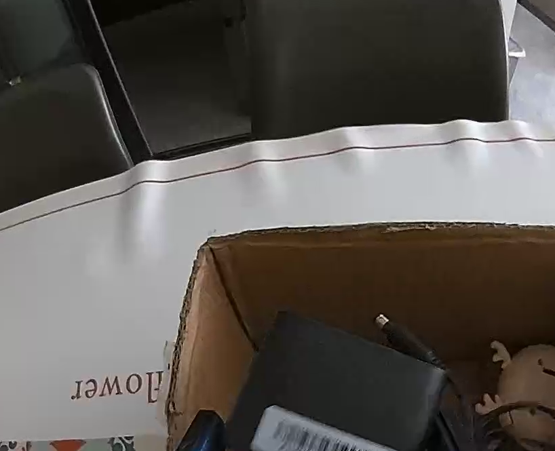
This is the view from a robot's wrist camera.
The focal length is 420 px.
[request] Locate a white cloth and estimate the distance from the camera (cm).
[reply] (26, 313), 37.1 centimeters
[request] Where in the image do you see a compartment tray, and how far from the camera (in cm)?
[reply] Not in this picture.
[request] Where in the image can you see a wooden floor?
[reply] Not visible.
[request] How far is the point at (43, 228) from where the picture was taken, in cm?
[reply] 44.5 centimeters.
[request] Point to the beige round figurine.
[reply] (536, 395)
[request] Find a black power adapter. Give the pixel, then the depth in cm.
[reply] (340, 395), 9.6 centimeters
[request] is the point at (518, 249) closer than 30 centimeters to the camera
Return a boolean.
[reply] True
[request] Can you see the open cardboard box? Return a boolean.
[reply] True
